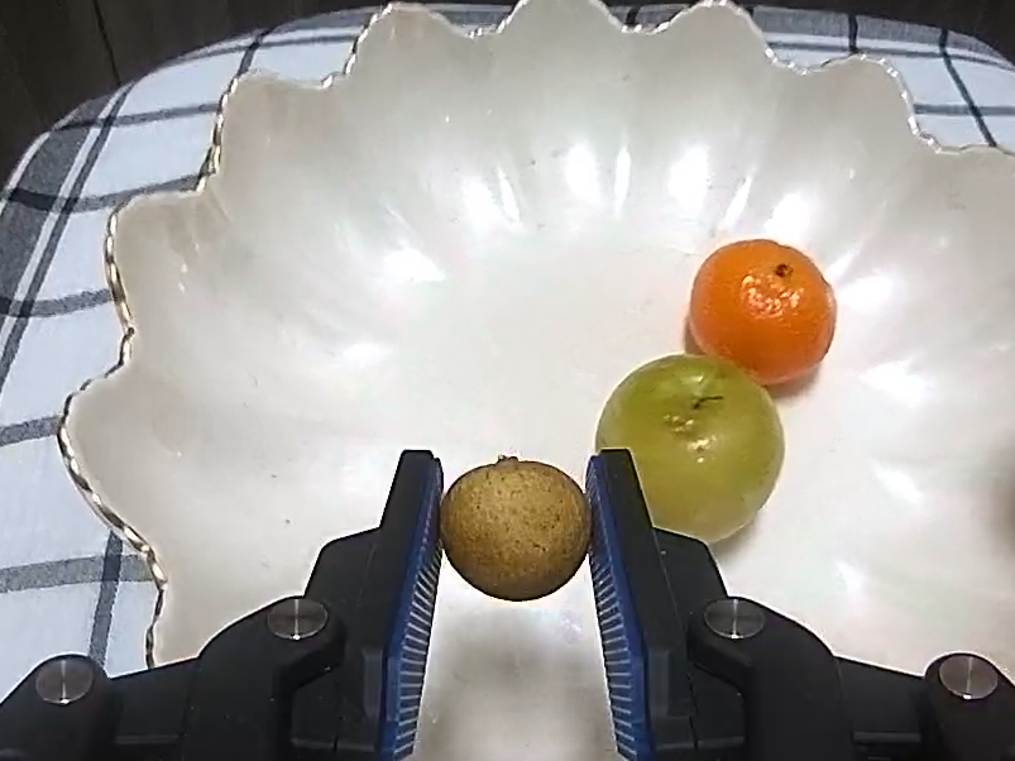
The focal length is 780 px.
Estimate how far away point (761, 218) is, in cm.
27.4
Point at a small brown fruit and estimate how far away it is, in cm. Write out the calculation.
Location: (513, 530)
Opposite edges: (515, 456), (515, 601)
Apparent size = 601 - 456 = 145 px
Real size ~ 2.1 cm
Depth = focal length * real size / apparent size = 780 * 2.1 / 145 = 11.3 cm
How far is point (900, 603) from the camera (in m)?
0.18
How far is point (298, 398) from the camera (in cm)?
21.3
